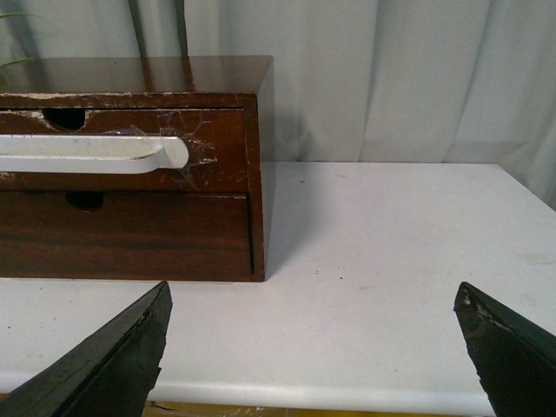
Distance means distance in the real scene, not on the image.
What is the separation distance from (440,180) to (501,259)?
22.1 cm

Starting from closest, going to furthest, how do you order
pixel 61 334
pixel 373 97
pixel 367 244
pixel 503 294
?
1. pixel 61 334
2. pixel 503 294
3. pixel 367 244
4. pixel 373 97

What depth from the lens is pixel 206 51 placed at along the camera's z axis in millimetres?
540

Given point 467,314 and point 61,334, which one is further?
point 61,334

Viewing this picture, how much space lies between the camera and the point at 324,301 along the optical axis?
0.376m

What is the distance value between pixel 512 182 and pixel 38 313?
74.0cm

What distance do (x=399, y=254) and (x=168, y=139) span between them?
31.2cm

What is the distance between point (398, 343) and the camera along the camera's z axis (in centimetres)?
32.9

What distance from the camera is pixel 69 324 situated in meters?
0.353

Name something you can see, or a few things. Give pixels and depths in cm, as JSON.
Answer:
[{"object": "handle", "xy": [96, 152], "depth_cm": 30.2}]

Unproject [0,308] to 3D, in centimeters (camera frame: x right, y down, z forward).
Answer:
(-30.2, 10.5, 37.3)

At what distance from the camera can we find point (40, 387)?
6.2 cm

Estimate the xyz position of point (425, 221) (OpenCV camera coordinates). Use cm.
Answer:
(21.8, 1.2, 51.1)

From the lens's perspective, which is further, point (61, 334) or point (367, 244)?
point (367, 244)

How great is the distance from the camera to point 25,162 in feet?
0.961

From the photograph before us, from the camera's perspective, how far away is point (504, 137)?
61.9cm

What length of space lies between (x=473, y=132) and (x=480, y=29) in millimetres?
172

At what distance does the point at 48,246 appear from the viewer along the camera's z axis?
0.380 metres
